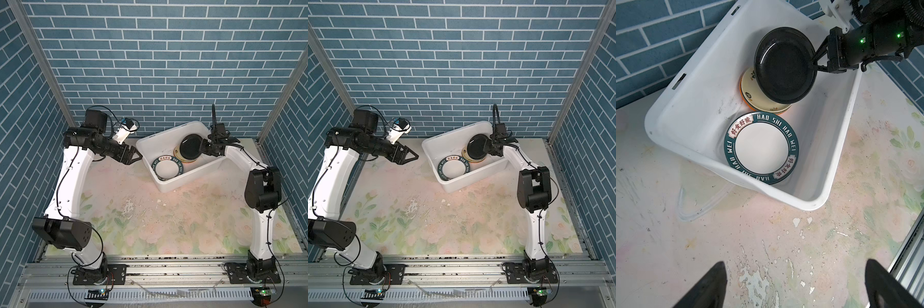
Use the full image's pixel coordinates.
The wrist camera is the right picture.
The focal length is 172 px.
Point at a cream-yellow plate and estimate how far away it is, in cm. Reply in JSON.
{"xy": [752, 90], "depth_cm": 46.3}
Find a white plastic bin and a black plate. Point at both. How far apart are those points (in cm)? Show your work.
White plastic bin: pixel (705, 88), depth ≈ 34.3 cm
Black plate: pixel (781, 69), depth ≈ 41.0 cm
Offset across the image ≈ 16.3 cm
Depth offset = 41.0 - 34.3 = 6.7 cm
Distance = sqrt(offset across the image^2 + depth offset^2) = sqrt(16.3^2 + 6.7^2) = 17.6 cm
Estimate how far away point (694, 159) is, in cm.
26.2
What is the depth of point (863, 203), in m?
0.484
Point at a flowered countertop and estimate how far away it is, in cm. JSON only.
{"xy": [635, 213], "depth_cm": 34.7}
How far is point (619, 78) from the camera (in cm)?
36.1
